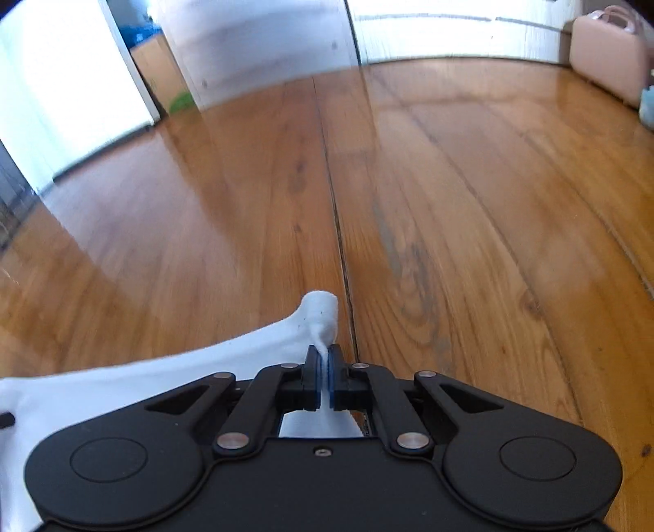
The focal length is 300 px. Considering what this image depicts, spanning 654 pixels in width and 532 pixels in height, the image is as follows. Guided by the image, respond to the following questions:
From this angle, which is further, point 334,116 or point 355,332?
point 334,116

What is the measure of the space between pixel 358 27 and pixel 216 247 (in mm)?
646

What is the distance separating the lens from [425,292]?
8.13 inches

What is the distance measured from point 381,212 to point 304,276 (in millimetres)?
93

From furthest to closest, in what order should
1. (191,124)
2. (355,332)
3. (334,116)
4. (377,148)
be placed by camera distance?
(191,124), (334,116), (377,148), (355,332)

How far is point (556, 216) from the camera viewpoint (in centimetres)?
21.4

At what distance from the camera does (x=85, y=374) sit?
227mm

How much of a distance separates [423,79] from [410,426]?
63.2 centimetres

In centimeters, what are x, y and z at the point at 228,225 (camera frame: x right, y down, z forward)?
(-9.6, -6.2, 31.0)

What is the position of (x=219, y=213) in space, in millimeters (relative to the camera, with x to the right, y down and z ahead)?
(-114, -80, 328)

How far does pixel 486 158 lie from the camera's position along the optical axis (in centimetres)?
28.3

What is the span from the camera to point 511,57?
0.538 meters

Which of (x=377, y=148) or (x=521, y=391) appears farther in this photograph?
(x=377, y=148)

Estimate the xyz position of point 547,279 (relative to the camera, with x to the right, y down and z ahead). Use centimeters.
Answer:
(17.3, -0.4, 18.4)

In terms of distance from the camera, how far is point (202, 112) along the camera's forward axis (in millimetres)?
654

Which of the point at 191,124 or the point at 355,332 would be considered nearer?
the point at 355,332

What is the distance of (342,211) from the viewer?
27.8cm

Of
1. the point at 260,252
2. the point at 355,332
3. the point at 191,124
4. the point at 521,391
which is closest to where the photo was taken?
the point at 521,391

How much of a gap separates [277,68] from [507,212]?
0.654 m

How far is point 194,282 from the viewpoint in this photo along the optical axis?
0.270 meters

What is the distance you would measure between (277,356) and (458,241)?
0.164 m

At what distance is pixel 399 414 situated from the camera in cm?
6.8

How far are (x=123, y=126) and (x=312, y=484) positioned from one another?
1075 mm
